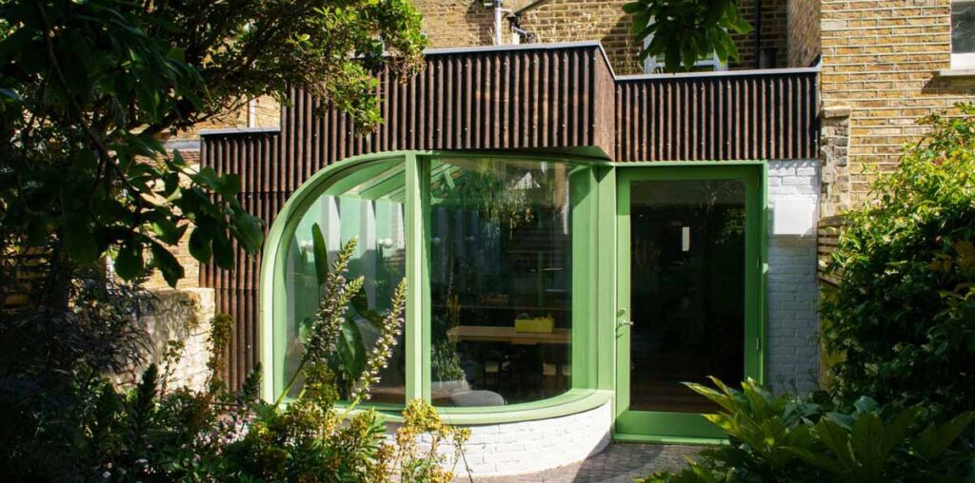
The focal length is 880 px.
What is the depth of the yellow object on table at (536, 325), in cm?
739.8
